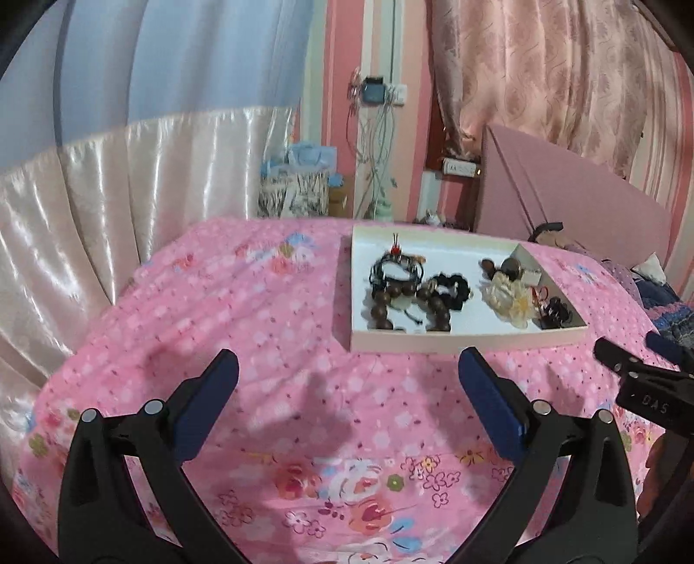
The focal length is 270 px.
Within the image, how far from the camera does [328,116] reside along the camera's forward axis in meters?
0.972

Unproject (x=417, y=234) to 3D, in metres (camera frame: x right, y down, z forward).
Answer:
(0.123, -0.072, 0.451)

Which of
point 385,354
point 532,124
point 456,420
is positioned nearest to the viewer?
point 456,420

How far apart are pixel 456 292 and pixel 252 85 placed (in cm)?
58.9

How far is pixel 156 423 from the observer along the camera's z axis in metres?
0.054

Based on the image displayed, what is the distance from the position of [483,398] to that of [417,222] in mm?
1189

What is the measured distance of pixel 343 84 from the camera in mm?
887

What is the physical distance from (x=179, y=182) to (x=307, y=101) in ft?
2.495

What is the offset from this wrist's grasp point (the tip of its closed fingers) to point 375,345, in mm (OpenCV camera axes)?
(29, 34, 130)

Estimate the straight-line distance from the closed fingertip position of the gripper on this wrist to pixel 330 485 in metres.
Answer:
0.123

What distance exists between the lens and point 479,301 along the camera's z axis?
346 mm

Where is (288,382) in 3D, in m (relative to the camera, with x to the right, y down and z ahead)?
(-0.054, 0.098, 0.232)

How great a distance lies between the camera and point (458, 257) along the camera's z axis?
1.460 ft

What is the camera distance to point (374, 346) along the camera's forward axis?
0.262m

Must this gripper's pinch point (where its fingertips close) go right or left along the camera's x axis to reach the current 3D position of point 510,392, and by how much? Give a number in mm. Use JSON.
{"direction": "right", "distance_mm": 55}

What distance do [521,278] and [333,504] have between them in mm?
392

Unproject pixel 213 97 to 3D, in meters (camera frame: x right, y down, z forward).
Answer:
(-0.280, -0.377, 0.420)

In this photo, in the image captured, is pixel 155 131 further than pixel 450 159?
No

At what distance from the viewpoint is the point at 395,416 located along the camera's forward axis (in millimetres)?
209

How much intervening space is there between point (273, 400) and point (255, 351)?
0.062 m

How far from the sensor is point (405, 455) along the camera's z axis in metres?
0.177

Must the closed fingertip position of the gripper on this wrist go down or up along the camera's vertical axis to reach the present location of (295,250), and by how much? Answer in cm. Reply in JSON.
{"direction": "up", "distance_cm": 7.5}

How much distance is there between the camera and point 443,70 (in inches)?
29.91

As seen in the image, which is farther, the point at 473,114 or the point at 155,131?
the point at 473,114

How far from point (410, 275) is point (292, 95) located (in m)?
0.963

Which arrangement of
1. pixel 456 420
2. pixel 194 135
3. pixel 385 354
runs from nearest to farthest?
pixel 456 420 < pixel 385 354 < pixel 194 135

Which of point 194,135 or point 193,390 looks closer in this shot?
point 193,390
